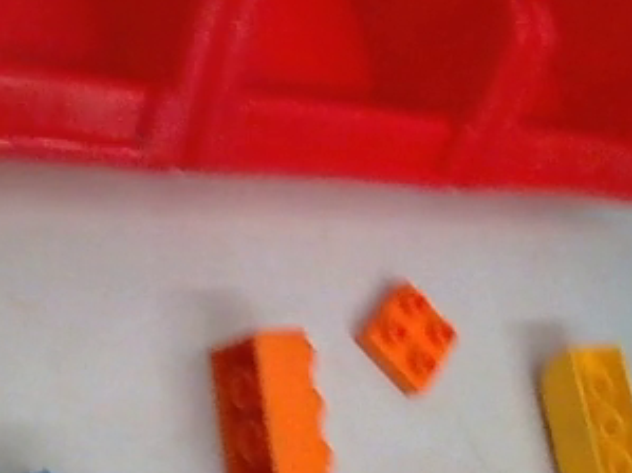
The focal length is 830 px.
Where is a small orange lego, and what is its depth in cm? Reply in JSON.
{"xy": [406, 334], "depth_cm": 30.8}
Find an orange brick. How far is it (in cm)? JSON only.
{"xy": [269, 406], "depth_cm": 25.1}
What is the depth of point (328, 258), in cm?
32.0
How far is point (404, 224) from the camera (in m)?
0.345
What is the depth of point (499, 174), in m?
0.331
